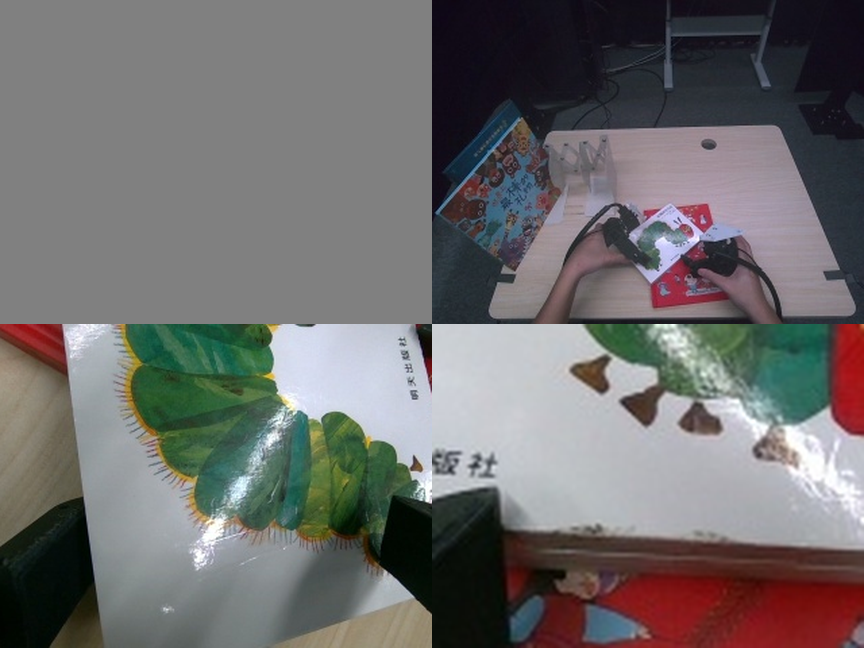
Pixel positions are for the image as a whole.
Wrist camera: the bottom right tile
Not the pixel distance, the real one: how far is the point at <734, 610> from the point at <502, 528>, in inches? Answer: It's about 1.3 in.
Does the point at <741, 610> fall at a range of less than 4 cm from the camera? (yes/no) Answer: no
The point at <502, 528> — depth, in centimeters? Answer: The depth is 8.8 cm.
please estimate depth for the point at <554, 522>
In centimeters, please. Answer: It's about 8.8 cm away.
